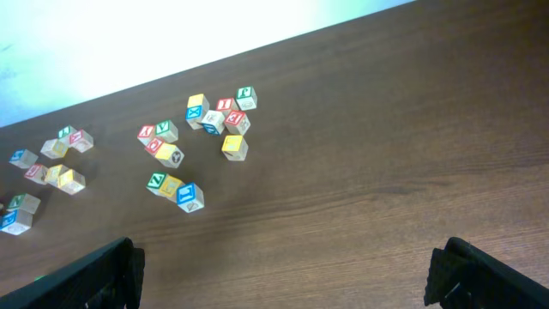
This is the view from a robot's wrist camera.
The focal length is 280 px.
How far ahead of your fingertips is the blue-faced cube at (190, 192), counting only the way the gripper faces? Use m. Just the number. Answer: 0.284
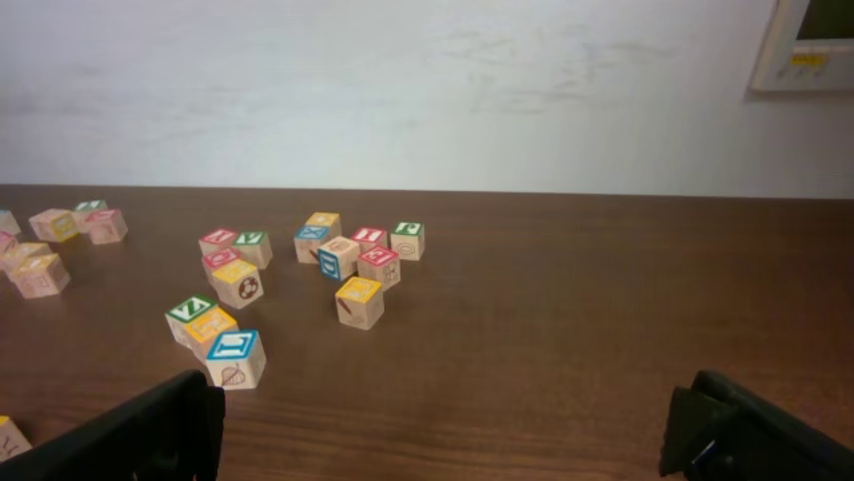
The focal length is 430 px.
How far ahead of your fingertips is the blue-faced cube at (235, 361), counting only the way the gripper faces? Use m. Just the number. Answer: 0.167
